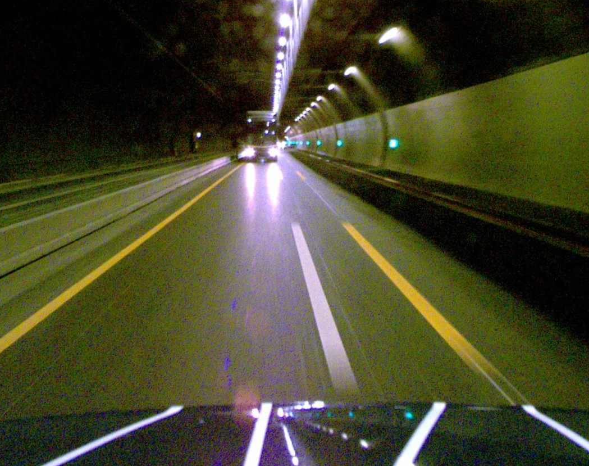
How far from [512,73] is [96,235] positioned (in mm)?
10046

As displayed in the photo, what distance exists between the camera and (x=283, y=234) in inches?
371

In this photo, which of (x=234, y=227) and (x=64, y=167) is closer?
(x=234, y=227)

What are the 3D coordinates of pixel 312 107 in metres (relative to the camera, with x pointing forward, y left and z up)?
(55.11, -1.90, 13.86)

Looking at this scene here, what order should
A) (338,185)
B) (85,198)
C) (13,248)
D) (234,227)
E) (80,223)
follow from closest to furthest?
1. (13,248)
2. (80,223)
3. (234,227)
4. (85,198)
5. (338,185)

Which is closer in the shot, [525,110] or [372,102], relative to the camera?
[525,110]

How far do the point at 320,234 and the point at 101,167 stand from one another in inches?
997

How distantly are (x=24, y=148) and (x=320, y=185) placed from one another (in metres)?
13.0

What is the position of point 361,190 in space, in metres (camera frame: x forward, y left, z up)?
(17.00, -2.19, 1.44)

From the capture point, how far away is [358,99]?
101 feet

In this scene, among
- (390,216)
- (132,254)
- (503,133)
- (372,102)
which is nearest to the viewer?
(132,254)

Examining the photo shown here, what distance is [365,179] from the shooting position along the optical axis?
21.1 meters

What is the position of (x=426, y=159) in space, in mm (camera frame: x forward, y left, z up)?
(20093, -5126, 2910)

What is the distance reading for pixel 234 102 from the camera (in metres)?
74.8

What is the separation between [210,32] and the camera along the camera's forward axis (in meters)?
27.8

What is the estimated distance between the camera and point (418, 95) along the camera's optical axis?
1972 cm

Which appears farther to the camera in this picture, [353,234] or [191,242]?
[353,234]

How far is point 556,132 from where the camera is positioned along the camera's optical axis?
1109cm

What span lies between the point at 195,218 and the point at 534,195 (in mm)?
7615

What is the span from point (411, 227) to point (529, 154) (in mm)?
4348

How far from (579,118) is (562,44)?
1497mm

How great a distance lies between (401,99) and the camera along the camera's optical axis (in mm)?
22196

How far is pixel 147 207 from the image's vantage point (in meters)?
13.0
